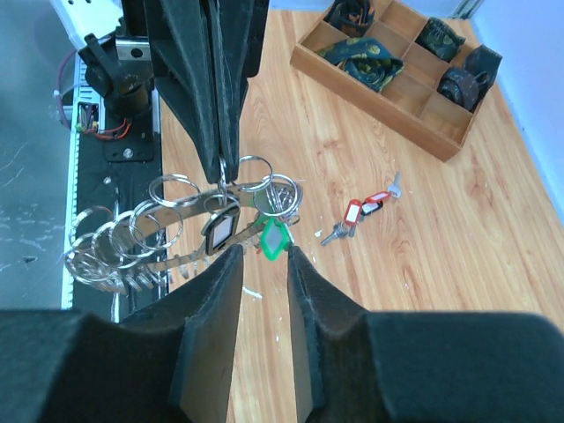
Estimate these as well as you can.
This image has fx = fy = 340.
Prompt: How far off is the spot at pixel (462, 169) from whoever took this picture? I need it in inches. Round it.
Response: around 25 inches

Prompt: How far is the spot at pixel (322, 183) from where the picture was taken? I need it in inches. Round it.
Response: around 22 inches

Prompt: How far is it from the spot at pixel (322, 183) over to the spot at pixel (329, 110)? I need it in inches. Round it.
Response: around 6 inches

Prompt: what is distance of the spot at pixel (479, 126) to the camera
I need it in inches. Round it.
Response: around 27 inches

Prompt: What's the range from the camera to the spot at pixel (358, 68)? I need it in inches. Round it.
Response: around 24 inches

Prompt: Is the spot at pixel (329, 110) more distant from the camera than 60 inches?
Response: no

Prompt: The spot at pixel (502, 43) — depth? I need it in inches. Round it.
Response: around 30 inches

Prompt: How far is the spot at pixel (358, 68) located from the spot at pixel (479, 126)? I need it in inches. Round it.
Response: around 11 inches

